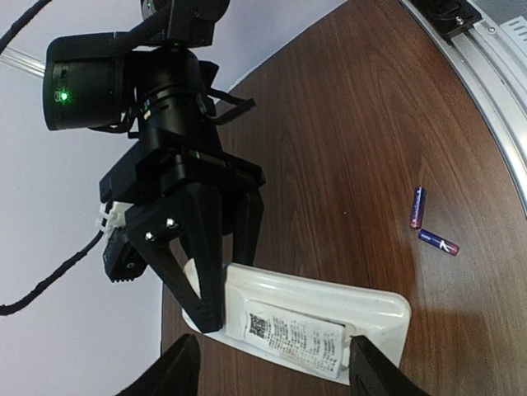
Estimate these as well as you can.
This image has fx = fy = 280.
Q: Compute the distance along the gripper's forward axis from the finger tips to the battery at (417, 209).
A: About 6.8 inches.
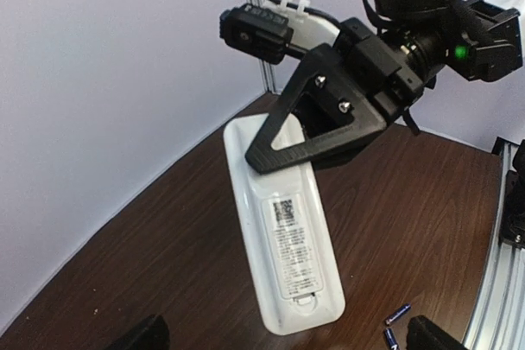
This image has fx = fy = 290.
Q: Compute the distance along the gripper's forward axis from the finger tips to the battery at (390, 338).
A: About 6.3 inches.
